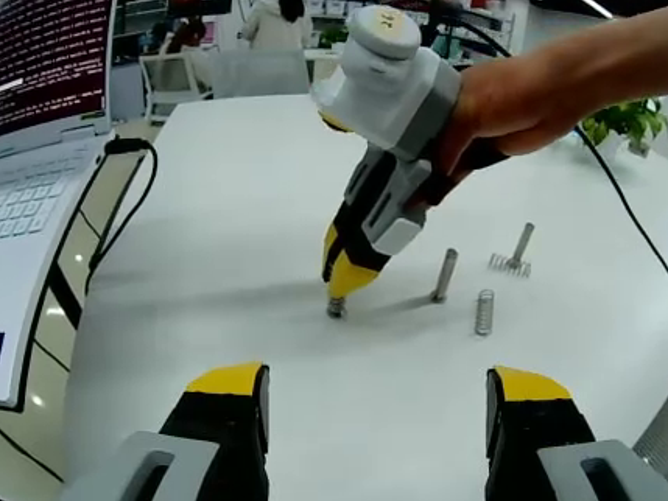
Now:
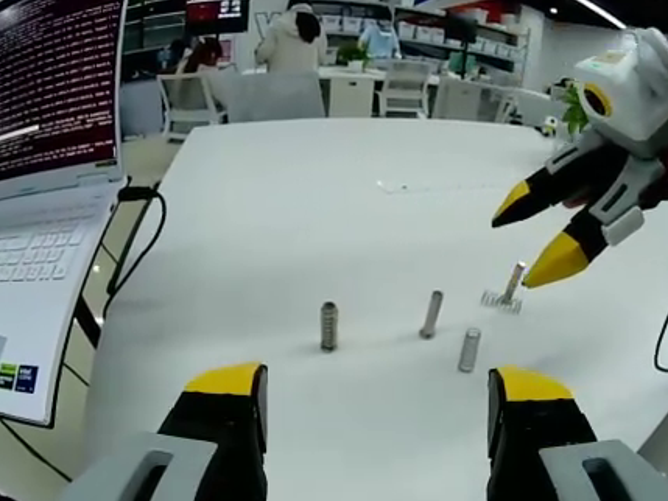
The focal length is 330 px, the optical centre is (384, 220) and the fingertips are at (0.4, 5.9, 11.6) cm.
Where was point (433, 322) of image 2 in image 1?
[445, 285]
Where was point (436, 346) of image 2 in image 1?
[448, 310]
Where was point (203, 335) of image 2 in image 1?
[193, 306]
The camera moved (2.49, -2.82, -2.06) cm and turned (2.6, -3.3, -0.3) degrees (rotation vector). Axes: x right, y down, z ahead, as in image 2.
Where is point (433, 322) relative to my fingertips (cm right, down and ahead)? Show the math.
Same point in image 1: (445, 285)
Lens distortion: small
With the camera's turn undone = (445, 285) rotated by (-2.6, 3.3, 0.3) degrees = (465, 302)
Disparity in x = 465 - 433 = 32 px
Pixels from centre = 465 - 384 = 81 px
Depth = (focal length * move right - pixels from centre * move ahead) / disparity = (330 * 2.49 - 81 * (-2.06)) / 32 = (821.7 - (-166.86)) / 32 = 988.56 / 32 = 30.9 cm
Right of the camera: about 4.8 cm
Down from the camera: about 10.0 cm
From the fingertips = (right, down, depth) - fingertips = (4.8, 10.0, 30.9) - (0.4, 5.9, 11.6) = (4.4, 4.1, 19.3) cm
Would closing now pinch that exact spot? no
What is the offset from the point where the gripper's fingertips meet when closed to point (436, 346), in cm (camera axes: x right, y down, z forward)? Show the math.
Same point in image 1: (448, 310)
Lens distortion: small
With the camera's turn undone = (448, 310) rotated by (-2.6, 3.3, 0.3) degrees = (468, 328)
Disparity in x = 468 - 436 = 32 px
Pixels from centre = 468 - 384 = 84 px
Depth = (focal length * move right - pixels from centre * move ahead) / disparity = (330 * 2.49 - 84 * (-2.06)) / 32 = (821.7 - (-173.04)) / 32 = 994.74 / 32 = 31.1 cm
Right of the camera: about 5.3 cm
Down from the camera: about 12.6 cm
From the fingertips = (right, down, depth) - fingertips = (5.3, 12.6, 31.1) - (0.4, 5.9, 11.6) = (4.9, 6.7, 19.5) cm
Would closing now pinch that exact spot? no
